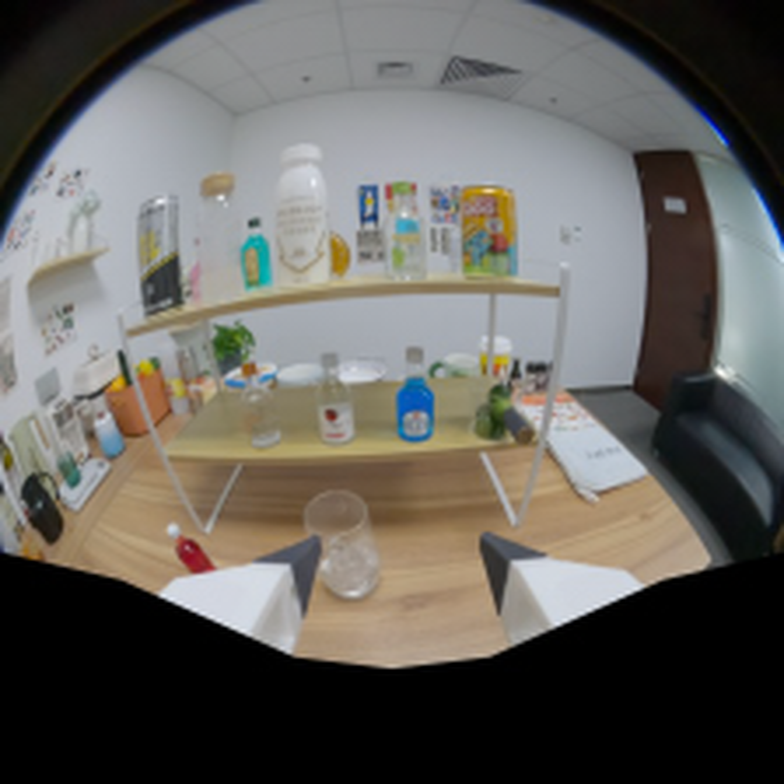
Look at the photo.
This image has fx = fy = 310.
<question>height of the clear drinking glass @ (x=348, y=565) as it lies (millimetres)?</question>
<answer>132 mm.</answer>
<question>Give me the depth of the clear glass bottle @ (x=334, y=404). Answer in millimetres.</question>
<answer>309 mm.</answer>
